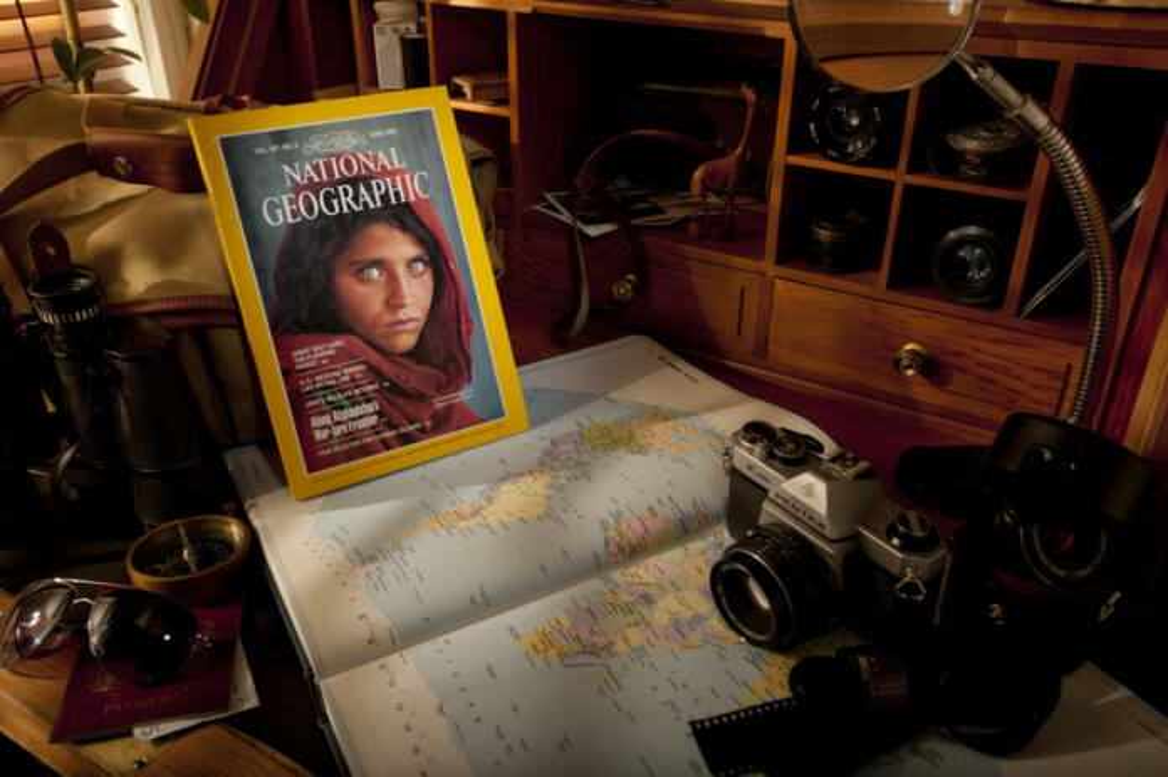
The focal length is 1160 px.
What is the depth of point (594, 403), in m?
0.885
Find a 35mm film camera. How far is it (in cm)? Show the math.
Pixel: (811, 537)
Opposite edges: (727, 514), (938, 573)
Span in the image = sqrt((938 - 727)^2 + (573 - 514)^2) = 219 px
True span ≈ 12.3 cm
Distance from the camera = focal length * true span / span in the image = 1160 * 12.3 / 219 = 65.2 cm
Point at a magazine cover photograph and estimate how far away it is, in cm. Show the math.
Pixel: (361, 282)
Opposite edges: (307, 104), (415, 460)
Span in the image = sqrt((415 - 307)^2 + (460 - 104)^2) = 372 px
True span ≈ 25.5 cm
Distance from the camera = focal length * true span / span in the image = 1160 * 25.5 / 372 = 79.5 cm
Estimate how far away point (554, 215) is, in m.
1.020
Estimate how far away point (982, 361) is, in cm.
84.8
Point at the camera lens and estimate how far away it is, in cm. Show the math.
Pixel: (772, 589)
Opposite edges: (722, 556), (828, 625)
Span in the image = sqrt((828 - 722)^2 + (625 - 556)^2) = 126 px
True span ≈ 6.9 cm
Distance from the camera = focal length * true span / span in the image = 1160 * 6.9 / 126 = 63.5 cm
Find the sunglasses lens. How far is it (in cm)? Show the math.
Pixel: (141, 635)
Opposite edges: (89, 618), (190, 651)
Span in the image = sqrt((190 - 89)^2 + (651 - 618)^2) = 106 px
True span ≈ 5.5 cm
Distance from the camera = focal length * true span / span in the image = 1160 * 5.5 / 106 = 60.2 cm
